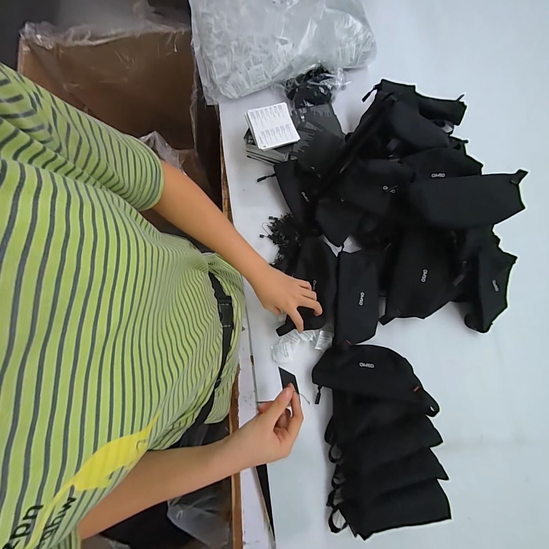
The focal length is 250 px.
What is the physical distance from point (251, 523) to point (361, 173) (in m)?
0.709

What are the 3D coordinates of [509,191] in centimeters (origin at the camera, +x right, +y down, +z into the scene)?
(42.1, -14.9, 44.5)

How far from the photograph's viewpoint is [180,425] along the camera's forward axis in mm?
356

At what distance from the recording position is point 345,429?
461 mm

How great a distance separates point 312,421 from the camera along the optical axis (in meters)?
0.504

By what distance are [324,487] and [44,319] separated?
553mm

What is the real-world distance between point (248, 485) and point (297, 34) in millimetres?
1012

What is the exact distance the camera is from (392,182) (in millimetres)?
488

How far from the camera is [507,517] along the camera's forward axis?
49.0cm

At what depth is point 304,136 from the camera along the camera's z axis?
59.1 cm

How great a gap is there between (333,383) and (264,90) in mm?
726

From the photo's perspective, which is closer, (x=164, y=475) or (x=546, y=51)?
(x=164, y=475)

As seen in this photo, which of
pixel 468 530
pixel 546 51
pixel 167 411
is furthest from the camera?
pixel 546 51

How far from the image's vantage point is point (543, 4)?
84.5cm

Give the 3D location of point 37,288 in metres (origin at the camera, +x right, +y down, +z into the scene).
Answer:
(-0.147, 0.009, 0.154)

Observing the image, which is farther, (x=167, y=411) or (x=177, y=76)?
(x=177, y=76)

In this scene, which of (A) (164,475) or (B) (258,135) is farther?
(B) (258,135)

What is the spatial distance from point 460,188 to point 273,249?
1.248ft

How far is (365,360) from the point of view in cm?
49.0

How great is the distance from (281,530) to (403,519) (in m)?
0.222

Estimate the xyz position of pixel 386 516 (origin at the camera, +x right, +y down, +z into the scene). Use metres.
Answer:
(0.187, 0.403, 0.412)

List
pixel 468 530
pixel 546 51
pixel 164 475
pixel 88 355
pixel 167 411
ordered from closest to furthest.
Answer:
pixel 88 355 → pixel 167 411 → pixel 164 475 → pixel 468 530 → pixel 546 51

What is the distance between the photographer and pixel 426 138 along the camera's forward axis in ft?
1.707
